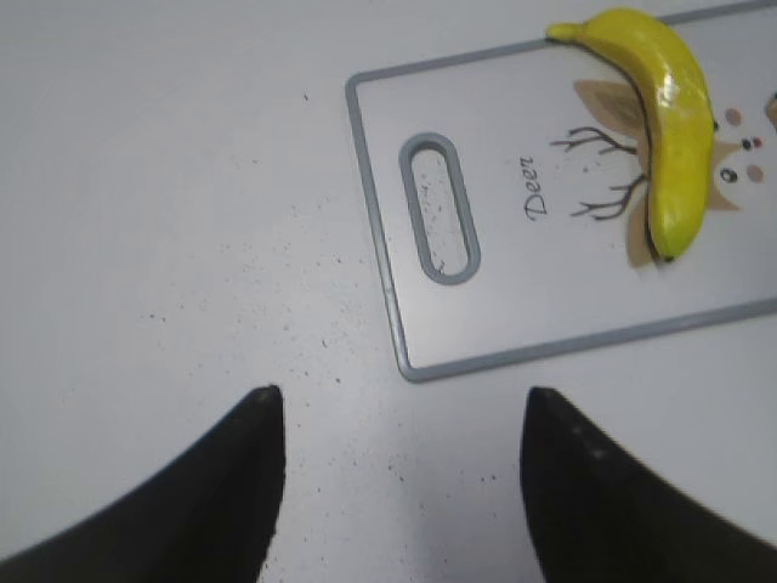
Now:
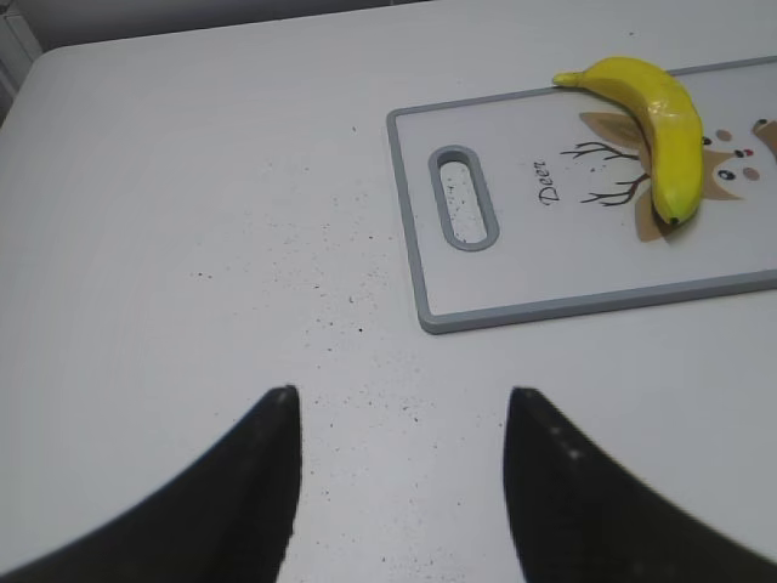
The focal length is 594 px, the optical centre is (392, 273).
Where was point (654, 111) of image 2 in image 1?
[663, 102]
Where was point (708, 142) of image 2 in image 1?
[715, 128]
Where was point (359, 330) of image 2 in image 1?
[337, 381]
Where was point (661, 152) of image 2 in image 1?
[664, 166]
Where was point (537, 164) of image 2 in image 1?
[523, 161]
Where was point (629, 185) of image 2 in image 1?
[624, 190]
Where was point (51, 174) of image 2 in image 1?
out of view
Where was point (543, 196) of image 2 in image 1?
[529, 207]
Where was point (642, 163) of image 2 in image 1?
[641, 159]
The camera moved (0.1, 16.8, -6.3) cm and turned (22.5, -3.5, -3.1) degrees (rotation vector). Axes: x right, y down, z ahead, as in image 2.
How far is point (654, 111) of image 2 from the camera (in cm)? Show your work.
Same point in image 1: (663, 102)
Lens distortion: small
Corrected for the turn = (663, 102) rotated by (-22.5, 3.5, 3.1) degrees = (702, 354)
Parallax in y = 354 - 111 = 243 px
Pixels from centre = 354 - 273 = 81 px
Depth = (focal length · move down - pixels from centre · move ahead) / parallax = (594 · 16.8 - 81 · (-6.3)) / 243 = (9979.2 - (-510.3)) / 243 = 10489.5 / 243 = 43.2 cm
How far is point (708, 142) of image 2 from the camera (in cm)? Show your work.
Same point in image 1: (715, 128)
Lens distortion: small
Corrected for the turn = (715, 128) rotated by (-22.5, 3.5, 3.1) degrees = (761, 383)
Parallax in y = 383 - 142 = 241 px
Pixels from centre = 383 - 273 = 110 px
Depth = (focal length · move down - pixels from centre · move ahead) / parallax = (594 · 16.8 - 110 · (-6.3)) / 241 = (9979.2 - (-693)) / 241 = 10672.2 / 241 = 44.3 cm
